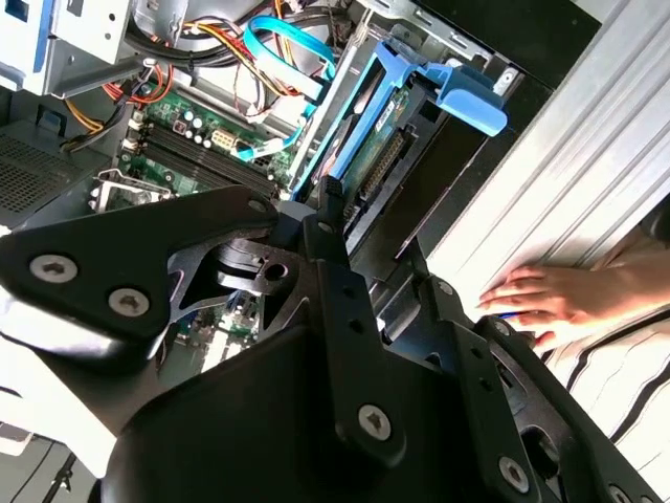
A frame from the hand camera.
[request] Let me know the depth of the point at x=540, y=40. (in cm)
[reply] ~20.5 centimetres
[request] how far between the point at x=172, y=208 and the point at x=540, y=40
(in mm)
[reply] ~203 millimetres
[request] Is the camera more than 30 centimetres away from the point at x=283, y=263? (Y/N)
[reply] N
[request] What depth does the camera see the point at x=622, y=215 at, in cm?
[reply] ~44.2 centimetres
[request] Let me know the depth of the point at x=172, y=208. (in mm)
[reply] ~93 millimetres
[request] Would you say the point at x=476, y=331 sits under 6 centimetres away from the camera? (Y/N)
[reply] N
